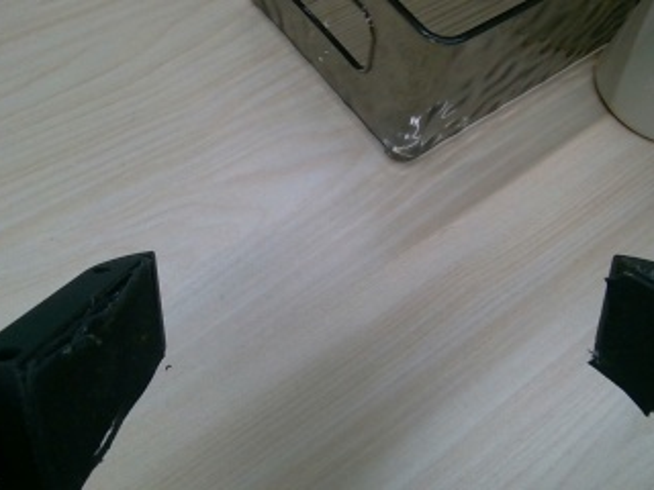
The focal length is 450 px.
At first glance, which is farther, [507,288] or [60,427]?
[507,288]

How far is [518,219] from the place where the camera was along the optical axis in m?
0.213

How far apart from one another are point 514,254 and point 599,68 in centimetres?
13.0

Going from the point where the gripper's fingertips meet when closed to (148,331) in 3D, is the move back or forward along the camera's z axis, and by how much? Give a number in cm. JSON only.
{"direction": "back", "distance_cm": 2.9}

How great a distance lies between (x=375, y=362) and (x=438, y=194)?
0.289 feet

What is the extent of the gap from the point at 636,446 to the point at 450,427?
76 millimetres

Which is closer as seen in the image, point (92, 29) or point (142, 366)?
point (142, 366)

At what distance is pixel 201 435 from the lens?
171mm

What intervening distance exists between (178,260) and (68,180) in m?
0.071

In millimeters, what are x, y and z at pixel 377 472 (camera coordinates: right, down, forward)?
(19, 87, 167)

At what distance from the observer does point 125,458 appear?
16.7 cm

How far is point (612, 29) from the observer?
0.242 metres

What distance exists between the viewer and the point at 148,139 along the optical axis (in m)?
0.226

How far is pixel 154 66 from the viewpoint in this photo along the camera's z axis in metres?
0.246

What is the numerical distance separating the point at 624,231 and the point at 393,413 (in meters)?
0.145

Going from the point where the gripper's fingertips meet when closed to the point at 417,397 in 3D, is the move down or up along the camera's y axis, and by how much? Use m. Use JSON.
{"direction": "down", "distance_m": 0.054}

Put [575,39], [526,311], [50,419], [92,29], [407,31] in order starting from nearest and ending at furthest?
[50,419] → [407,31] → [526,311] → [575,39] → [92,29]

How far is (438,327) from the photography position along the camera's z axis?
0.626 feet

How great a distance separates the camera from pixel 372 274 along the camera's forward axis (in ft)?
0.656

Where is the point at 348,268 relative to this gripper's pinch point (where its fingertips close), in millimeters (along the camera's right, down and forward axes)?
(-3, 3, 88)

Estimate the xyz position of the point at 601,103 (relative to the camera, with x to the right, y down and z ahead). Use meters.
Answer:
(0.156, -0.081, 0.246)

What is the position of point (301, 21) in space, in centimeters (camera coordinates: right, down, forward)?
(-1.3, -11.6, 22.9)

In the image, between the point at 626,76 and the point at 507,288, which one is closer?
the point at 507,288

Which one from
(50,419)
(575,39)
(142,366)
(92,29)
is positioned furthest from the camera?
(92,29)

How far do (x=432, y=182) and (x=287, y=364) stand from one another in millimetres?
112

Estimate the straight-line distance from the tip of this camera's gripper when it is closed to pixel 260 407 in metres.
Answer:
0.093

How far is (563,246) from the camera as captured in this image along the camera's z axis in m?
0.208
